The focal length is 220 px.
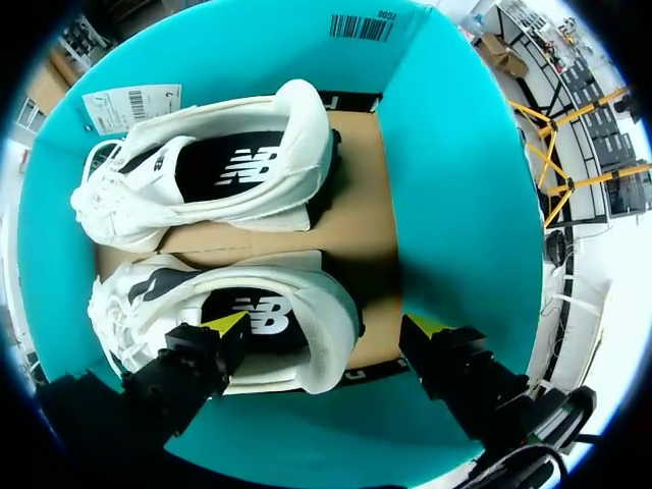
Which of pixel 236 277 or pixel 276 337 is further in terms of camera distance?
pixel 276 337

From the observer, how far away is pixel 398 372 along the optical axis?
0.17 m

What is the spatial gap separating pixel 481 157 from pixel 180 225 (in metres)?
0.25

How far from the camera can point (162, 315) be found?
94 mm

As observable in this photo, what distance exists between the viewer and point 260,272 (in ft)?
0.34

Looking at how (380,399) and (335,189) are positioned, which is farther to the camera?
(335,189)

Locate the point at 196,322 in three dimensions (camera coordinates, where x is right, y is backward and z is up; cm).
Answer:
(-7.4, -9.9, -4.6)

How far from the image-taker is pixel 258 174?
15.1 cm

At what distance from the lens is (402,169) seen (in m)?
0.17

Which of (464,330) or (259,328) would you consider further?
(259,328)

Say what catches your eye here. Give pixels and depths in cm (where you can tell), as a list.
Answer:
- paper tag (130,102)
- shoebox (447,173): 11.3 cm

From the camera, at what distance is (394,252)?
20.0cm

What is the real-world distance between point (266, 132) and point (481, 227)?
0.16m

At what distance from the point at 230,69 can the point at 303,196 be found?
0.12 metres

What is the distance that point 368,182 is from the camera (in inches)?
7.91

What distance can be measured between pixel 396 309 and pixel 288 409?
0.451 ft

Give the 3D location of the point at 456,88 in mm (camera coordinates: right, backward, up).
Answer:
(72, -82, 85)

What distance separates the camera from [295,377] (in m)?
0.11
